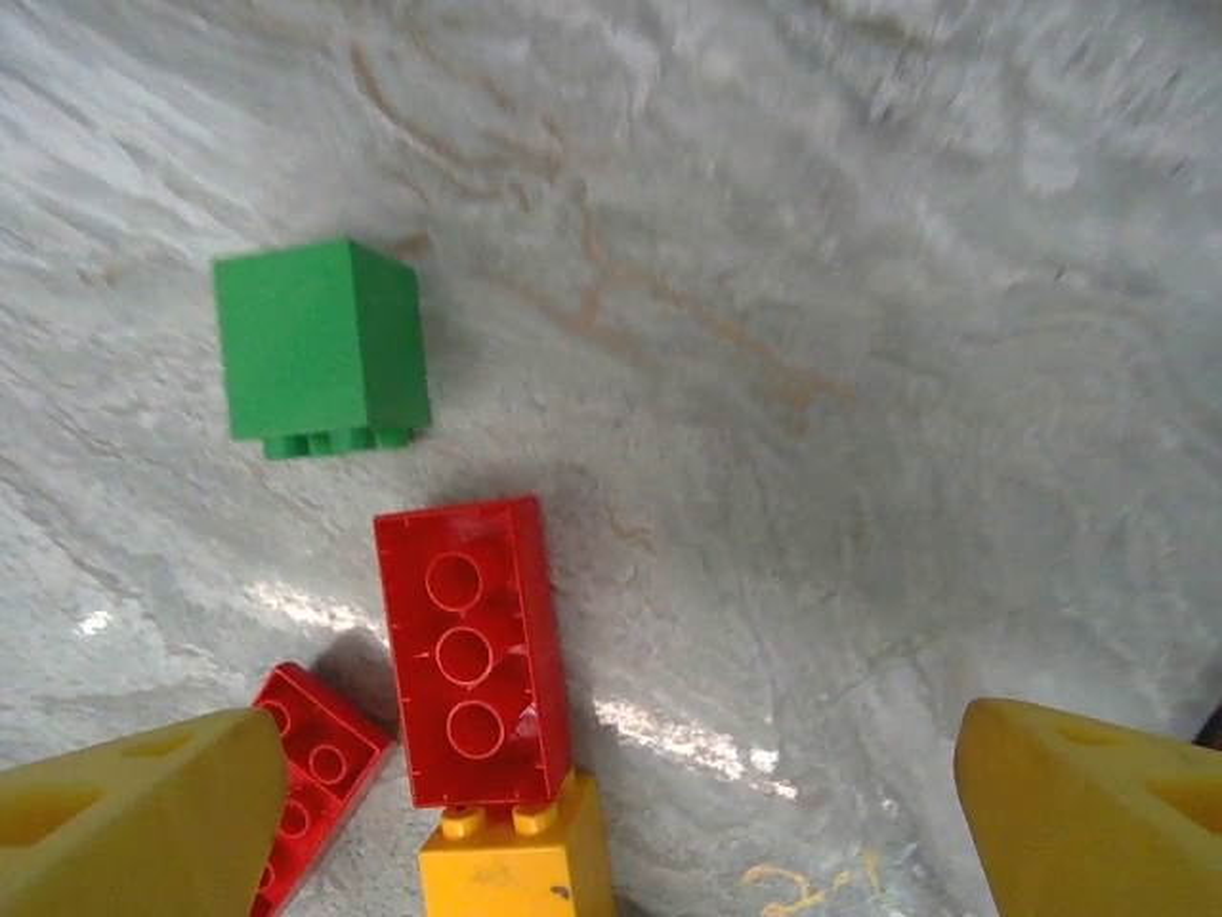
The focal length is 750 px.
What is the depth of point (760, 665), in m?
0.169
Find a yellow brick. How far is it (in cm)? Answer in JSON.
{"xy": [531, 860], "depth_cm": 14.7}
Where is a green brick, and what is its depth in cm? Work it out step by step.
Position in the image: (319, 319)
Opposite edges: (310, 245), (334, 454)
Span in pixels = sqrt((334 - 310)^2 + (454 - 245)^2) = 210 px
Physical span: about 4.3 cm
Depth = focal length * physical span / span in pixels = 750 * 4.3 / 210 = 15.4 cm
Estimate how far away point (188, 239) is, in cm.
18.9
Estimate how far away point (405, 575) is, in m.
0.161
